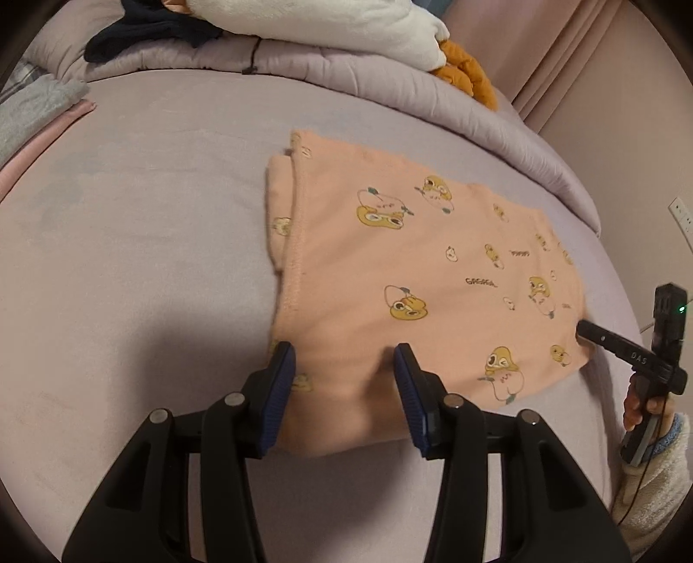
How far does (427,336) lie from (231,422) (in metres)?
0.11

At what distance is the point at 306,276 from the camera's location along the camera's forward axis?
0.444ft

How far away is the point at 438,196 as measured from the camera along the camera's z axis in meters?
0.22

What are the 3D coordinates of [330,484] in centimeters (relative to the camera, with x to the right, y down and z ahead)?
(-0.7, 8.9, 9.6)

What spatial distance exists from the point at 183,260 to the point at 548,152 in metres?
0.73

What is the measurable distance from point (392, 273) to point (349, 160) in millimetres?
111

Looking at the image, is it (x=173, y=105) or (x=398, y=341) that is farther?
(x=173, y=105)

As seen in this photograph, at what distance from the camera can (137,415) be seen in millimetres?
79

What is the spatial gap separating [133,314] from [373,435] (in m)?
0.12

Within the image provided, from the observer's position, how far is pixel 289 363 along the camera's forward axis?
101mm

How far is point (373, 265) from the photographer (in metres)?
0.15

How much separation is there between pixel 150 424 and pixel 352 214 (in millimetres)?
156

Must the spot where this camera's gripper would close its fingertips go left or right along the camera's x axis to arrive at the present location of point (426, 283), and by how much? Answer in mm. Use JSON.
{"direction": "right", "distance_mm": 50}

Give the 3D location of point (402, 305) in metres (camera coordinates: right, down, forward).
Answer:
(0.031, 0.011, 0.142)

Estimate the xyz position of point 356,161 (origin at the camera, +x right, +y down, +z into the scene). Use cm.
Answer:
(0.9, -10.3, 20.4)

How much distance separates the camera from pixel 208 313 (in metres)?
0.11

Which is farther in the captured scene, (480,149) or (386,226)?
(480,149)

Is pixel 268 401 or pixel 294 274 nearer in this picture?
pixel 268 401

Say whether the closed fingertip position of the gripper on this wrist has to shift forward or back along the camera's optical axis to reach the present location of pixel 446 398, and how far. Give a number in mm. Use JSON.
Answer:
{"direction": "back", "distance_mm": 55}

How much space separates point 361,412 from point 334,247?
0.09 m

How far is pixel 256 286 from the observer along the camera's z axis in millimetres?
124

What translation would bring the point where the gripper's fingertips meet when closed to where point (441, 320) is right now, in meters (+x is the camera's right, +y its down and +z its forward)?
(0.056, -0.015, 0.016)

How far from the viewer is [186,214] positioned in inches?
5.15

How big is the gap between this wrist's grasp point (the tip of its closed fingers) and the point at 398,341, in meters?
0.03

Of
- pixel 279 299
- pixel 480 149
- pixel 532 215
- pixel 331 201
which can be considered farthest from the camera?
pixel 480 149

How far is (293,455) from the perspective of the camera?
98mm

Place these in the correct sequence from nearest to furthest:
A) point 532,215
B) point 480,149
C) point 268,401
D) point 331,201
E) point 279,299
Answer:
point 268,401, point 279,299, point 331,201, point 532,215, point 480,149
